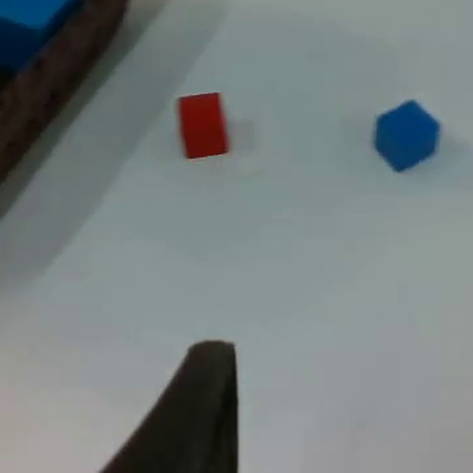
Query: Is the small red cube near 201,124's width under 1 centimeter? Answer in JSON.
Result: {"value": false}
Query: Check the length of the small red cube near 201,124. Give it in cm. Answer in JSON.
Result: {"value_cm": 4.1}
